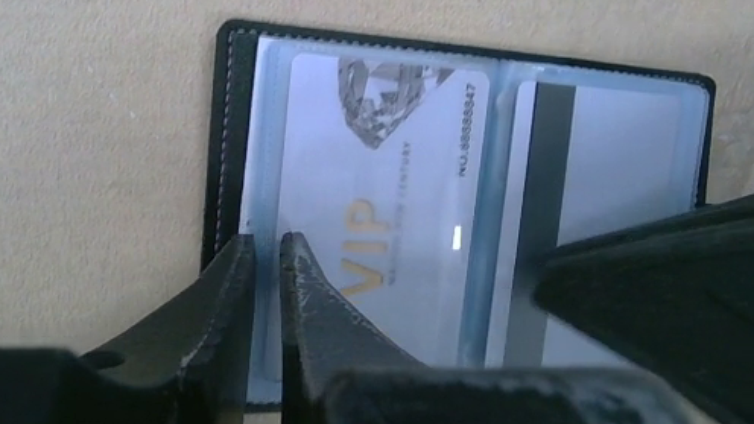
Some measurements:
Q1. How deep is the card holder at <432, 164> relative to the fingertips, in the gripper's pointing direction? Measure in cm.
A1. 2.2 cm

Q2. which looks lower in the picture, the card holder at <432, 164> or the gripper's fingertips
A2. The gripper's fingertips

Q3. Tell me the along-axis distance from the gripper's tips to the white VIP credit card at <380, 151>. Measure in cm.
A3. 2.2 cm

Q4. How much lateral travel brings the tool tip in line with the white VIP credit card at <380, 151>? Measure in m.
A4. Right by 0.030 m

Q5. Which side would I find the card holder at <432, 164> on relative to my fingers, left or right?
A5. Right

